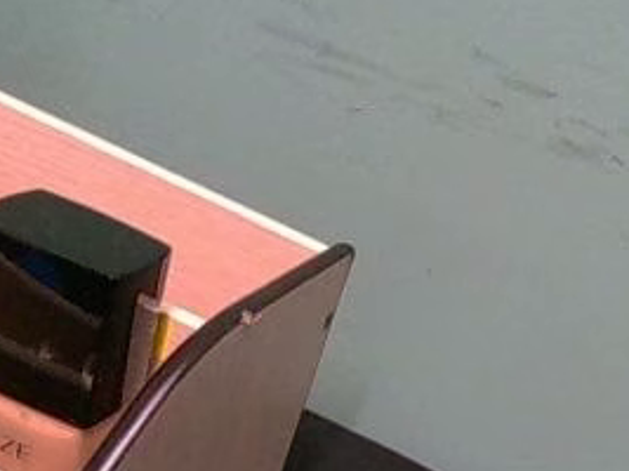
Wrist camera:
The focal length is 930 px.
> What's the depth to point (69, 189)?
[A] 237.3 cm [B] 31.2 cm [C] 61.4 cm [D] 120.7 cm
[B]
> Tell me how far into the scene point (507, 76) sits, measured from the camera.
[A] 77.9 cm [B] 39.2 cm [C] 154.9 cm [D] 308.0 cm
[B]
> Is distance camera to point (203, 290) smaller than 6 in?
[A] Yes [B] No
[B]
